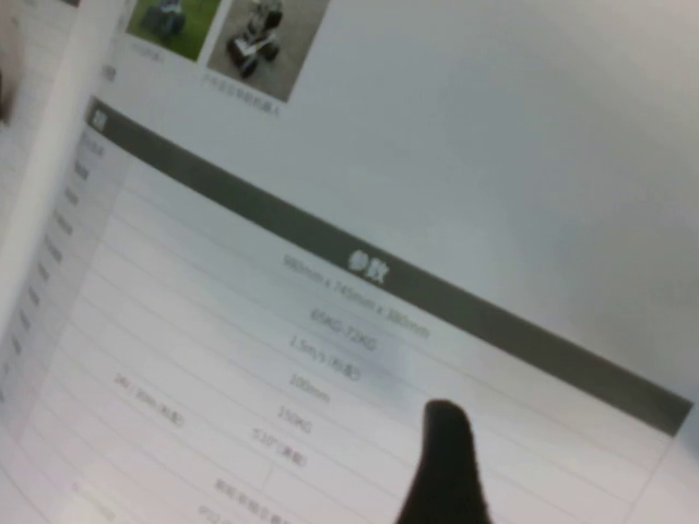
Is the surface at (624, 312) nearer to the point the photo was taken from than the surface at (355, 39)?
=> Yes.
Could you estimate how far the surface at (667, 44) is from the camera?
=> 130mm.
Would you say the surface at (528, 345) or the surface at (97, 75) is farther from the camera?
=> The surface at (97, 75).
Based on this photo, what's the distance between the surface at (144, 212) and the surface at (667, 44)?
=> 129mm.
